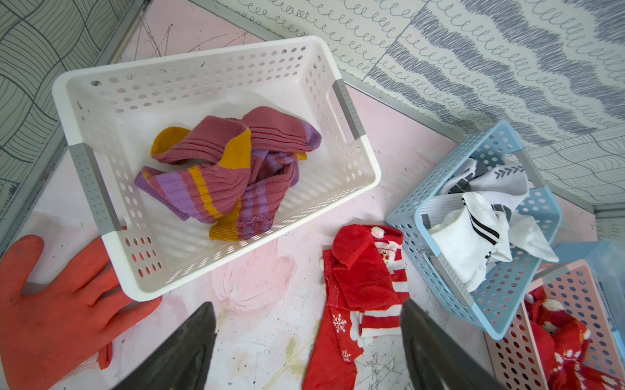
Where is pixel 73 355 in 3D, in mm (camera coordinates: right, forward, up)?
(-229, 213, -152)

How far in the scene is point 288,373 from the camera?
0.951 ft

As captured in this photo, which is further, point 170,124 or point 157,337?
point 170,124

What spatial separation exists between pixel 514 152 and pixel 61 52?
71.2 centimetres

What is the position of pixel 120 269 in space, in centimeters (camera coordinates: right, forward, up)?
(-15.9, 18.5, -6.3)

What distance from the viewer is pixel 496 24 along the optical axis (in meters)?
0.29

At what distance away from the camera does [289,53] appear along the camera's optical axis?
29.9 cm

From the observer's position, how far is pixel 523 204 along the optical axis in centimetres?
44.1

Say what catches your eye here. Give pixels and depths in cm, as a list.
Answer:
- white basket [218, 54]: 25.1 cm

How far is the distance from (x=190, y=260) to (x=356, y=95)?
0.37 metres

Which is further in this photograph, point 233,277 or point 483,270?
point 483,270

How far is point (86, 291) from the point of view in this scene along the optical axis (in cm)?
22.7

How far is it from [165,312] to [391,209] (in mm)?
356

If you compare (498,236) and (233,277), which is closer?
(233,277)

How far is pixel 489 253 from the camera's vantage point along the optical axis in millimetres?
349

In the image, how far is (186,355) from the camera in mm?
73

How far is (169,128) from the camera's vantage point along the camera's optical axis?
0.28 m

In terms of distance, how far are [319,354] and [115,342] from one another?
23.9 cm
